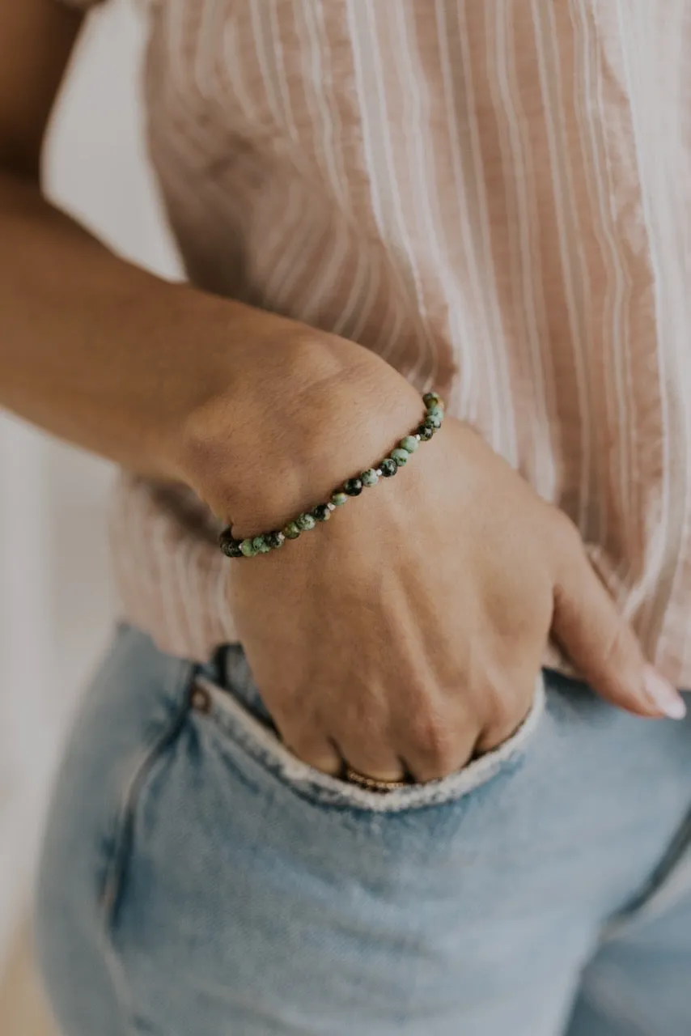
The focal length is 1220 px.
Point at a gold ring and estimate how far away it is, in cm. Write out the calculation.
Pixel: (373, 781)
Endpoints: (345, 775), (409, 787)
Apparent size = √((409 − 345)² + (787 − 775)²) = 65 px
Real size ≈ 1.7 cm
Depth = focal length × real size ÷ apparent size = 1220 × 1.7 ÷ 65 = 31.9 cm
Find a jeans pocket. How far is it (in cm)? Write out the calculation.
Pixel: (338, 788)
Endpoints: (198, 711), (518, 757)
Apparent size = √((518 − 198)² + (757 − 711)²) = 323 px
Real size ≈ 8.8 cm
Depth = focal length × real size ÷ apparent size = 1220 × 8.8 ÷ 323 = 33.2 cm
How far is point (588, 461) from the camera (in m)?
0.34
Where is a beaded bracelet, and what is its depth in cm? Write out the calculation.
Pixel: (341, 491)
Endpoints: (227, 555), (443, 418)
Apparent size = √((443 − 227)² + (555 − 418)²) = 256 px
Real size ≈ 6.0 cm
Depth = focal length × real size ÷ apparent size = 1220 × 6.0 ÷ 256 = 28.6 cm
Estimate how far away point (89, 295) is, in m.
0.32
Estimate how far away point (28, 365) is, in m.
0.33
